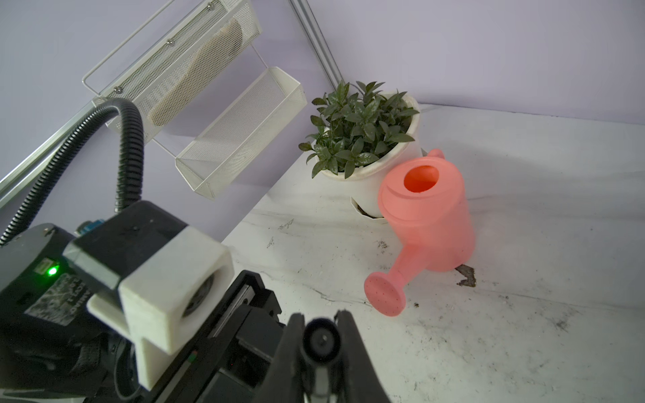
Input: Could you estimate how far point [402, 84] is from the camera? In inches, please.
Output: About 21 inches
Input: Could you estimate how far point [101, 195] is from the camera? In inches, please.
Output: About 21 inches
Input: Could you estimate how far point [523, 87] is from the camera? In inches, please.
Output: About 14 inches
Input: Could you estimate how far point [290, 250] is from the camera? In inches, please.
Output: About 19 inches
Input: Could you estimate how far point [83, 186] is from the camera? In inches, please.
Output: About 20 inches
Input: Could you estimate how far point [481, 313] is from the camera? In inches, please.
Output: About 10 inches
